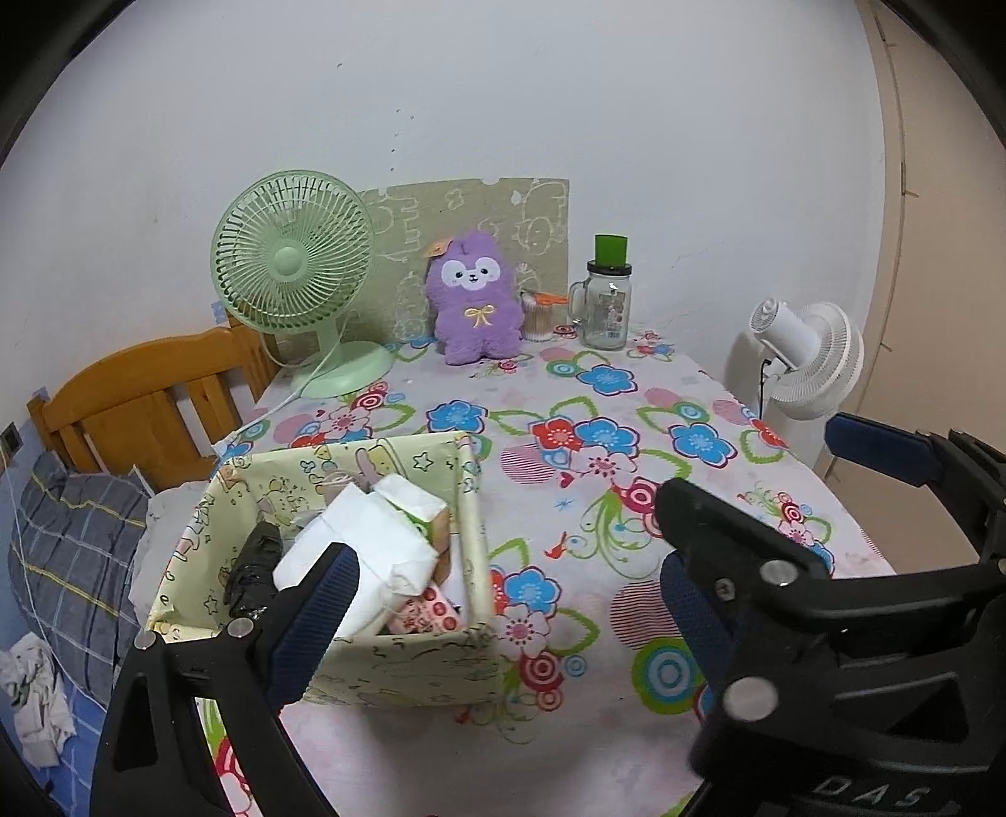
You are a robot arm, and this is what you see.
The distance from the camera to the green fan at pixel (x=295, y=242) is 14.1 inches.
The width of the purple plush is 5.0 inches.
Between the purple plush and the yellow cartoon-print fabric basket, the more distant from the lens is the purple plush.
